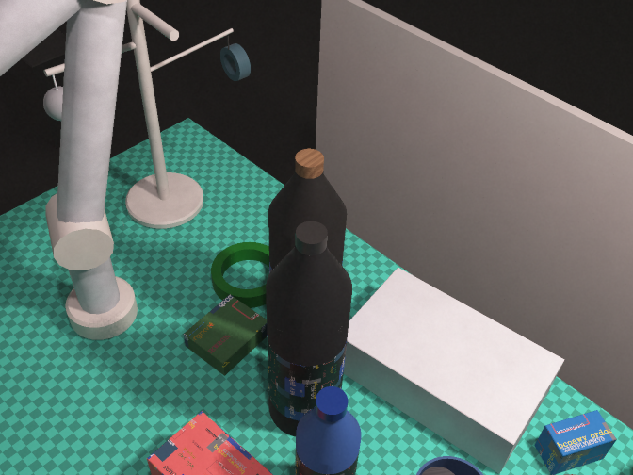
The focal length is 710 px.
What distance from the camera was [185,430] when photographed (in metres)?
0.784

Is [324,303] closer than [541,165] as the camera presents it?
Yes

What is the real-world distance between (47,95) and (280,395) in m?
0.466

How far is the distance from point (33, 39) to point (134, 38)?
281mm

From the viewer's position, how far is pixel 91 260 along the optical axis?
0.849m

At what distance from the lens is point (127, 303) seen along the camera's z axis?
94.8 cm

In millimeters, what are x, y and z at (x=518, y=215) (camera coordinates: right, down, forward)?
(377, -41, 1319)

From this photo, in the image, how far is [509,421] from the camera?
2.629ft

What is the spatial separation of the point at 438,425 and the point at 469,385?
66 mm

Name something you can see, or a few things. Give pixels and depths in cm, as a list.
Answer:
- box (575, 442): 81.1 cm
- bottle (305, 326): 69.8 cm

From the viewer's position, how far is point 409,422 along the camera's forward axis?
0.878 meters

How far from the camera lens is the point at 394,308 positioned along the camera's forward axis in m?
0.908

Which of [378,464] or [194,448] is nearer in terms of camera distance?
[194,448]

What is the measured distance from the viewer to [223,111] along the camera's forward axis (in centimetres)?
286.5

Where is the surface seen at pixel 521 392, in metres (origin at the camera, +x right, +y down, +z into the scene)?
(0.240, 0.182, 0.828)

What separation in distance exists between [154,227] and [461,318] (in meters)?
0.483

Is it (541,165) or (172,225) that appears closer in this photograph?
(172,225)

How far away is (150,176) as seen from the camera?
115.4cm
